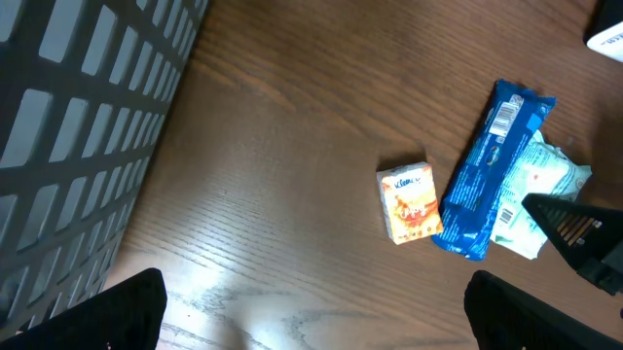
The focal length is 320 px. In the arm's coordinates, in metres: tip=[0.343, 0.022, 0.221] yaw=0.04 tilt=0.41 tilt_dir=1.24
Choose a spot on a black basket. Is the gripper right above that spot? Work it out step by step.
Black basket: at (79, 107)
Spot straight below the gripper: (276, 191)
Error right in the picture ≈ -0.093 m
Error up in the picture ≈ 0.059 m
Picture right, in the arm's axes = (cos(yaw), sin(yaw)) = (cos(0.04), sin(0.04)) = (0.999, 0.040)
Picture up, in the arm's axes = (-sin(yaw), cos(yaw)) = (-0.040, 0.999)
Move = error right * picture right + error up * picture up = -0.093 * (0.999, 0.040) + 0.059 * (-0.040, 0.999) = (-0.095, 0.055) m
Target = tip + move = (0.343, 0.022) + (-0.095, 0.055) = (0.248, 0.077) m
Distance to move = sqrt((-0.095)^2 + 0.055^2) = 0.110 m
Lined up (within 0.02 m)? 0.110 >= 0.02, so no
